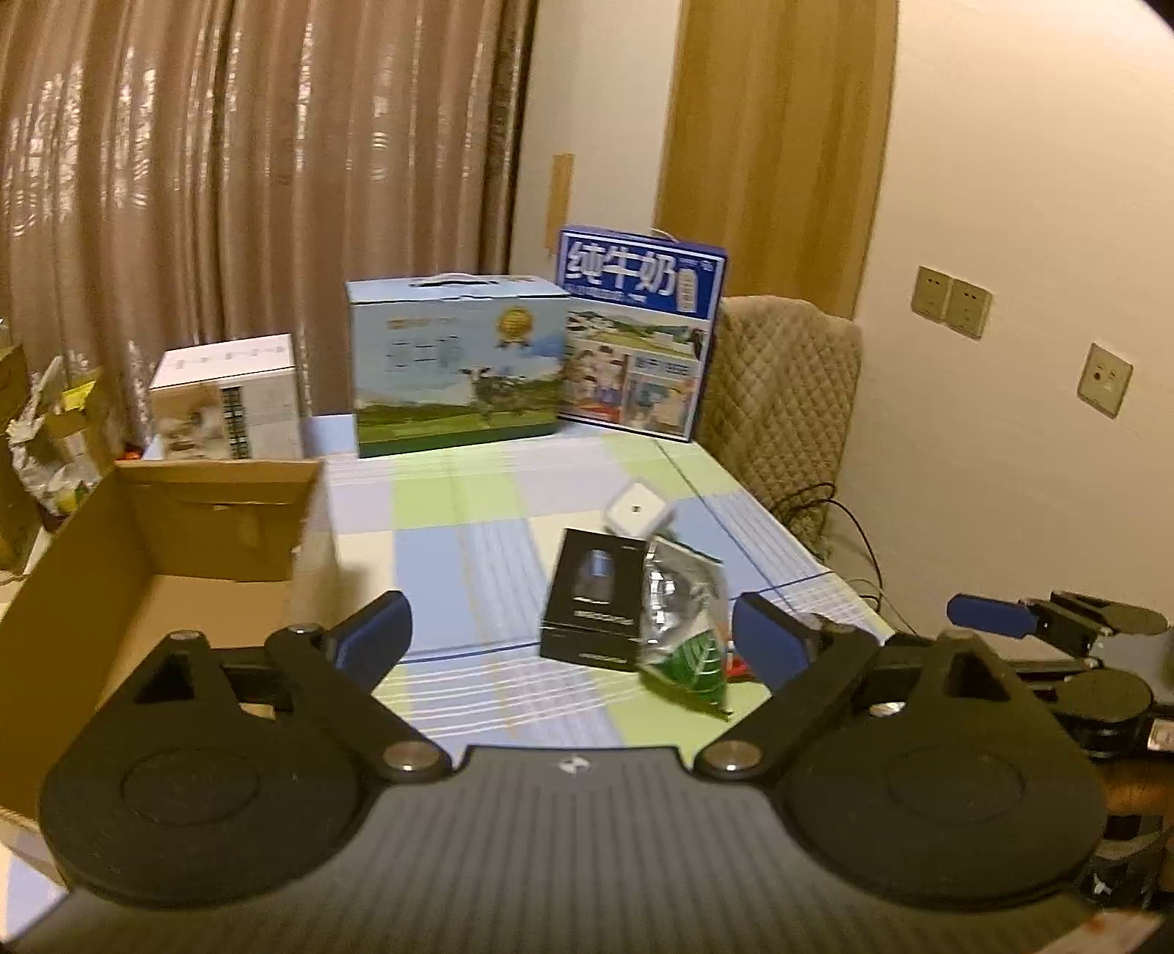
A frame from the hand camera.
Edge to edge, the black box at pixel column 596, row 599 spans 0.076 m.
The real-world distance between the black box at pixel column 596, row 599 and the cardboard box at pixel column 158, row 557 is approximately 0.416 m.
